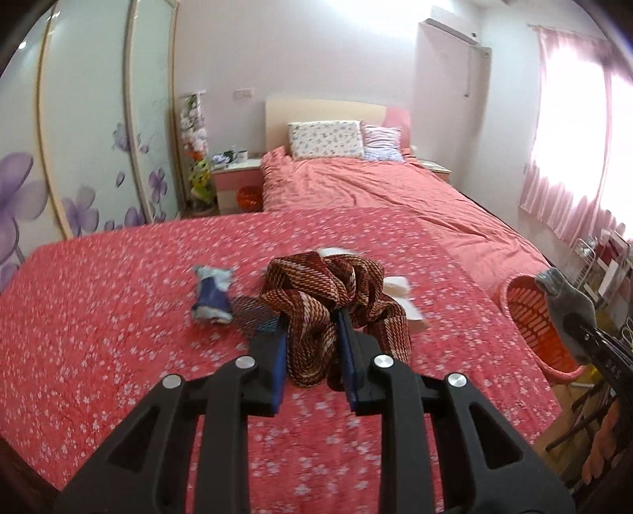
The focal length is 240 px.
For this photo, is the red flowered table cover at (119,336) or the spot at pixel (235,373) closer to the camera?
spot at pixel (235,373)
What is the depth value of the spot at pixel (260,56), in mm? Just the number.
1551
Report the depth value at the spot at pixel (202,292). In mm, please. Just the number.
266
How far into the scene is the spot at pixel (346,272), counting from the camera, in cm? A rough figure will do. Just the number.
13
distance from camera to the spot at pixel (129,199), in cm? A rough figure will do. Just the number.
114
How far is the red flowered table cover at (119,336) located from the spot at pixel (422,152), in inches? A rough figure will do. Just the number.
117
